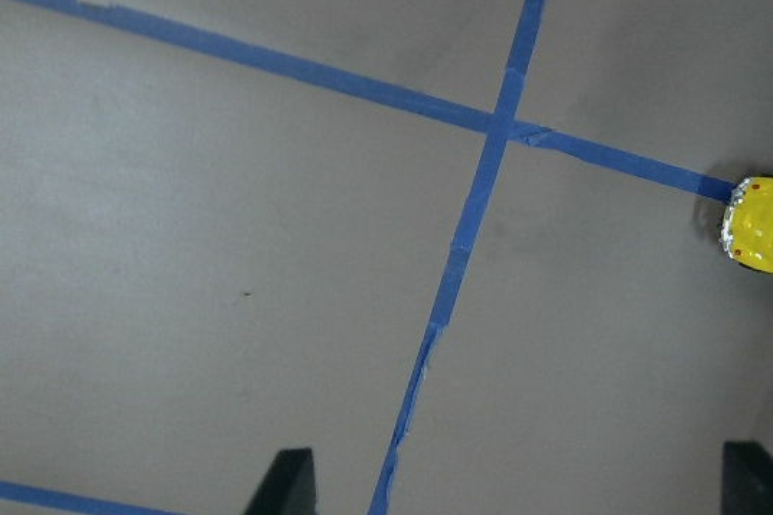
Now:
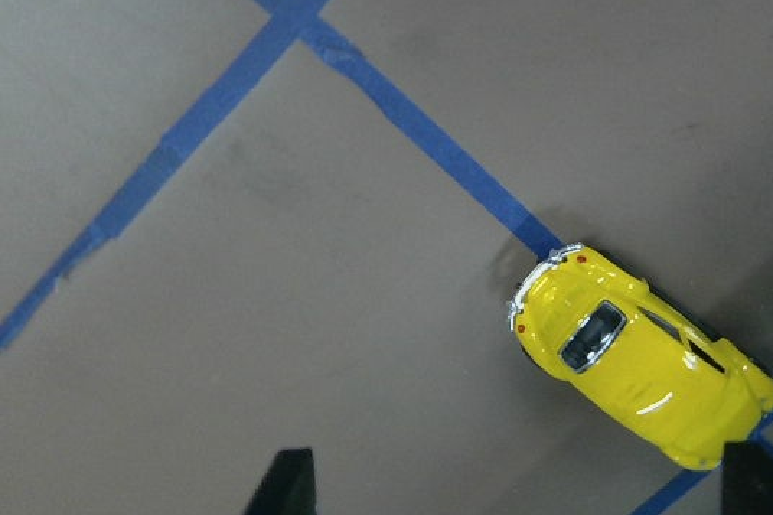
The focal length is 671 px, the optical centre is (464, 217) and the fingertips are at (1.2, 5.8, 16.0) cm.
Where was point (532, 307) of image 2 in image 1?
[739, 235]
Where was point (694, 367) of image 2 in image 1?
out of view
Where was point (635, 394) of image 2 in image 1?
out of view
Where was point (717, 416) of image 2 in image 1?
out of view
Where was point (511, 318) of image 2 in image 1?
[727, 248]
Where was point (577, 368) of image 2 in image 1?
out of view
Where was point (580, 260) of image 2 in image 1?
[755, 188]
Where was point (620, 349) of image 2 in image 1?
out of view
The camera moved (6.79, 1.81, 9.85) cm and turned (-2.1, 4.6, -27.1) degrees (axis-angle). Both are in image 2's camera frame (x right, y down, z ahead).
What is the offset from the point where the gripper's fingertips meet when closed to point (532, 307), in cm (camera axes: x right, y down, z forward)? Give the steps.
In image 1: (739, 235)
Lens distortion: small
Corrected for the turn = (739, 235) rotated by (2.1, -4.6, 27.1) degrees = (648, 318)
Disparity in x = 648 − 532 = 116 px
Pixels from centre = 648 − 464 = 184 px
Depth = (focal length × move right − pixels from centre × move ahead) ÷ disparity = (671 × 6.79 − 184 × 9.85) ÷ 116 = (4556.09 − 1812.4) ÷ 116 = 2743.69 ÷ 116 = 23.7 cm
Right of the camera = (x − centre x) × depth ÷ focal length = (532 − 464) × 23.7 ÷ 671 = 2.4 cm
Down from the camera = (y − centre y) × depth ÷ focal length = (307 − 217) × 23.7 ÷ 671 = 3.2 cm
Offset = (right, down, depth) − fingertips = (2.4, 3.2, 23.7) − (1.2, 5.8, 16.0) = (1.2, -2.6, 7.7) cm
Between the fingers? no
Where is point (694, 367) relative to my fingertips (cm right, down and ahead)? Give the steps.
In image 1: out of view, so can't triangulate
Depth by eye ≈ 22.6 cm
Right of the camera = (x − centre x) × depth ÷ focal length = (694 − 464) × 22.6 ÷ 671 = 7.7 cm
Down from the camera = (y − centre y) × depth ÷ focal length = (367 − 217) × 22.6 ÷ 671 = 5.1 cm
Offset = (right, down, depth) − fingertips = (7.7, 5.1, 22.6) − (1.2, 5.8, 16.0) = (6.5, -0.7, 6.6) cm
Between the fingers? no
